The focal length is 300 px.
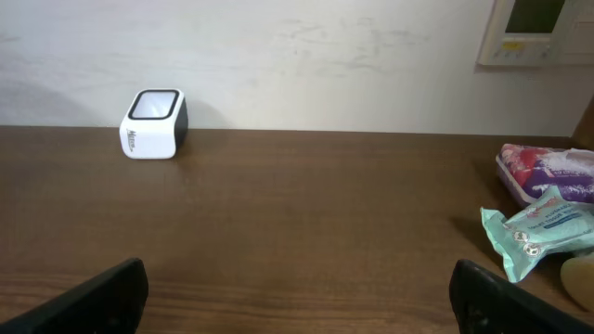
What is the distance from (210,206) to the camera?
404 millimetres

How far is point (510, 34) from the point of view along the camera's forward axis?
50.5 centimetres

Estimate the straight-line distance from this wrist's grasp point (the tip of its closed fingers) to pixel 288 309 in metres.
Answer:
0.202

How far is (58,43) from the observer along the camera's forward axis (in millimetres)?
561

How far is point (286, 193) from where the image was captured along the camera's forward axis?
43.2 centimetres

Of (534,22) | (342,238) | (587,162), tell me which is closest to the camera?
(342,238)

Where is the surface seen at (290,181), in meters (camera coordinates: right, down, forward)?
(-0.006, 0.024, 0.460)

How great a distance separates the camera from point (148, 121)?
0.498m

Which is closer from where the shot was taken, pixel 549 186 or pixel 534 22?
pixel 549 186

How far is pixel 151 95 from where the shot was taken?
55.4cm

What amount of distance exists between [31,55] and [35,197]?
33.4 cm

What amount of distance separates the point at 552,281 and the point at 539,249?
0.041 m

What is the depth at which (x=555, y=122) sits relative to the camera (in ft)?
1.937

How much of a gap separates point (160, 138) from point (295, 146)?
0.774ft

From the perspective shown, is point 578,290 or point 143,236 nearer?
point 578,290

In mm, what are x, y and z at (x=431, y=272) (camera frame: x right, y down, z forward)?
(142, 110, 310)

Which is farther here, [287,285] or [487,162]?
[487,162]

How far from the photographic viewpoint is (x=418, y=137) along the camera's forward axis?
60.6 centimetres

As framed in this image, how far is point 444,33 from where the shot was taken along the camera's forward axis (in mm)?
521

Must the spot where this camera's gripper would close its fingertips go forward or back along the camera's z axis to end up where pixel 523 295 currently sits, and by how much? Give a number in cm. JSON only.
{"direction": "back", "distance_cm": 2.6}

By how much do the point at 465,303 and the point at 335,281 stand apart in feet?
0.743

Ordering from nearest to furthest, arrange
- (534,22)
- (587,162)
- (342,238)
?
(342,238)
(587,162)
(534,22)

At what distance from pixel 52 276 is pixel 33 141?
1.331 ft

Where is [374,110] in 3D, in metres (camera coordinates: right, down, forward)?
(0.159, -0.109, 0.598)

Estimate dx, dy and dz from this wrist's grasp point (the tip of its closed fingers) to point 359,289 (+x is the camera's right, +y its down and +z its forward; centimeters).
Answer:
(6.4, 8.5, 19.6)

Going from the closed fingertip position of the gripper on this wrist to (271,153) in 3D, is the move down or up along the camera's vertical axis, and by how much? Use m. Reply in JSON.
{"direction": "up", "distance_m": 0.057}

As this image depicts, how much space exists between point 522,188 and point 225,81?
51.4 cm
